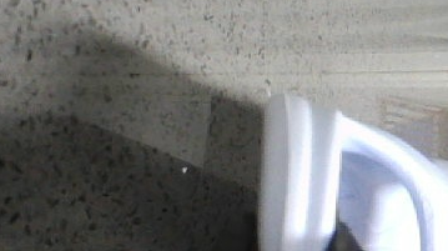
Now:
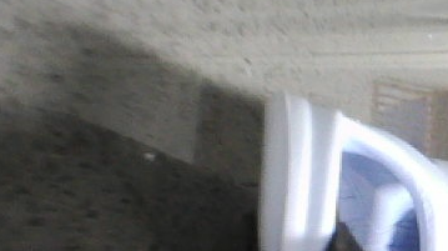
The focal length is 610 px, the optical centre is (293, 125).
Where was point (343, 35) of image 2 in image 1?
[354, 56]
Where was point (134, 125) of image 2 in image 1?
[165, 140]
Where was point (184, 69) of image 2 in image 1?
[209, 89]
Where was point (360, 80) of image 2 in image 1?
[369, 99]
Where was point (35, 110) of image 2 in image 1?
[82, 126]
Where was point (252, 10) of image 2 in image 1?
[270, 34]
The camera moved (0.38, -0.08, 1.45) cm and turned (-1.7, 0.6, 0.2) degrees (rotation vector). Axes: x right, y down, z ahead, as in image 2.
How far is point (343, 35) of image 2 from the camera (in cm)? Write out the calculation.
Match in image 1: (354, 56)
Lens distortion: small
Corrected for the turn = (354, 56) rotated by (1.7, -0.6, -0.2) degrees = (348, 37)
Parallax in x = 348 − 343 = 5 px, too small to triangulate
Depth ≈ 35.7 cm
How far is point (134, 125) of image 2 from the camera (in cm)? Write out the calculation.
Match in image 1: (165, 140)
Lens distortion: small
Corrected for the turn = (165, 140) rotated by (1.7, -0.6, -0.2) degrees = (158, 122)
Parallax in x = 158 − 134 = 24 px
Pixels from centre = 158 − 293 = -135 px
Depth = (focal length × move right − pixels from centre × move ahead) / parallax = (610 × 0.38 − (-135) × 1.45) / 24 = (231.8 − (-195.75)) / 24 = 427.55 / 24 = 17.8 cm
